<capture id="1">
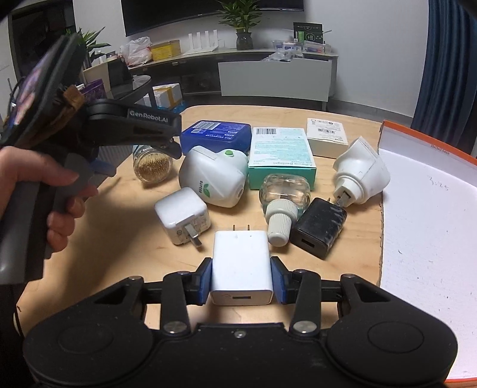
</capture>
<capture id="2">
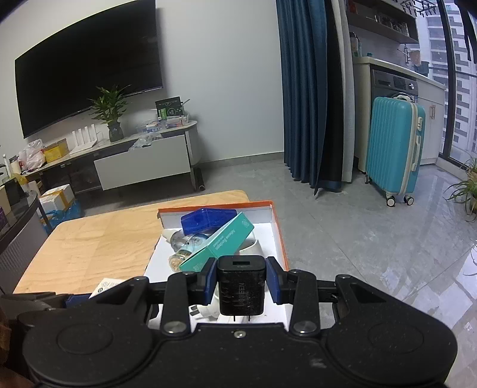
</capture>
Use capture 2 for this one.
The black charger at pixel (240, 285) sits 119 millimeters from the camera.
